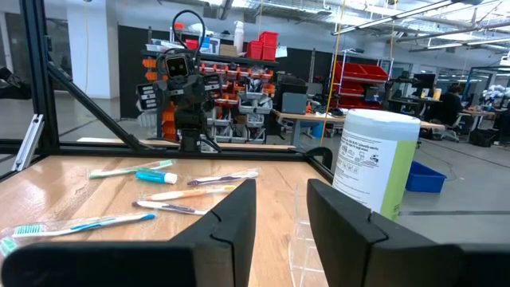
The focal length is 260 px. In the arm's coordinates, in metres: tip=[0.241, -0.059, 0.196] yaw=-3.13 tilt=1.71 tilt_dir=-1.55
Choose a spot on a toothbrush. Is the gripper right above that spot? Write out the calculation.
Toothbrush: at (33, 230)
Spot straight below the gripper: below the picture
Error right in the picture ~ -0.313 m
Error up in the picture ~ 0.228 m
Picture right, in the arm's axes = (cos(yaw), sin(yaw)) = (cos(-3.13), sin(-3.13)) = (-1.000, -0.012)
Picture up, in the arm's axes = (-sin(yaw), cos(yaw)) = (0.012, -1.000)
Move = error right * picture right + error up * picture up = -0.313 * (-1.000, -0.012) + 0.228 * (0.012, -1.000) = (0.316, -0.224) m
New position = tip + move = (0.241, -0.059) + (0.316, -0.224) = (0.557, -0.283) m
Distance to move = sqrt(0.316**2 + (-0.224)**2) = 0.387 m
Lined up (within 0.02 m)? 0.387 >= 0.02, so no
